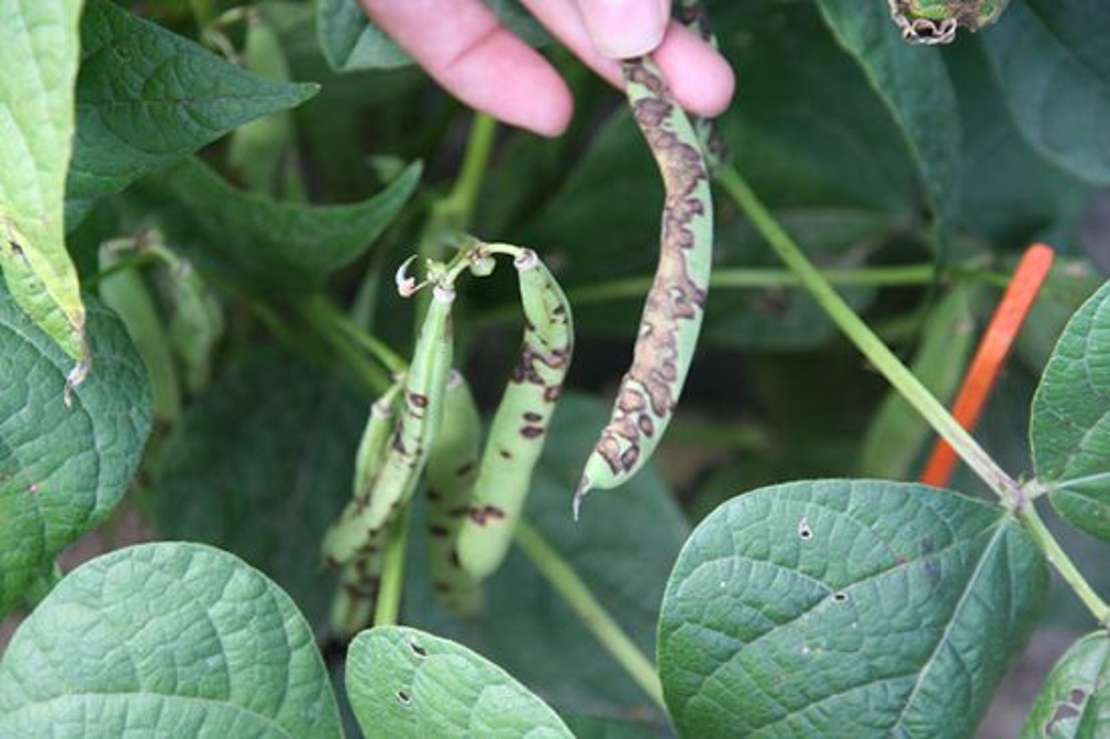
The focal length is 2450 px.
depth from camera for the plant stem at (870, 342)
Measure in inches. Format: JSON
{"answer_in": 21.4}
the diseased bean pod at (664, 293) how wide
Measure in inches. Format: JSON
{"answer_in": 0.4}
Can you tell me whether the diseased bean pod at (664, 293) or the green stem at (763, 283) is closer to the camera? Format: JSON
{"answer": "diseased bean pod"}
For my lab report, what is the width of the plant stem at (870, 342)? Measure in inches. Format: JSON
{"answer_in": 0.2}
